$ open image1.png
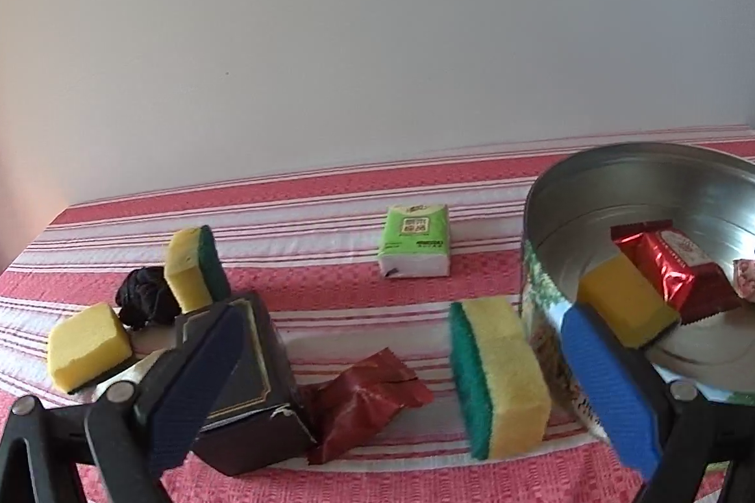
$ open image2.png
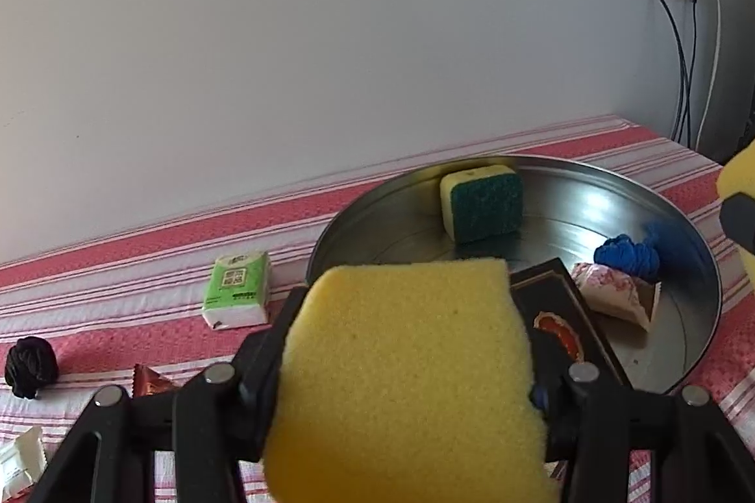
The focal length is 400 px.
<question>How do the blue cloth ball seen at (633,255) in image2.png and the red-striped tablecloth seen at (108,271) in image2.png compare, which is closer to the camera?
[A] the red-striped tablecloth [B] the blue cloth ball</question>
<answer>[B] the blue cloth ball</answer>
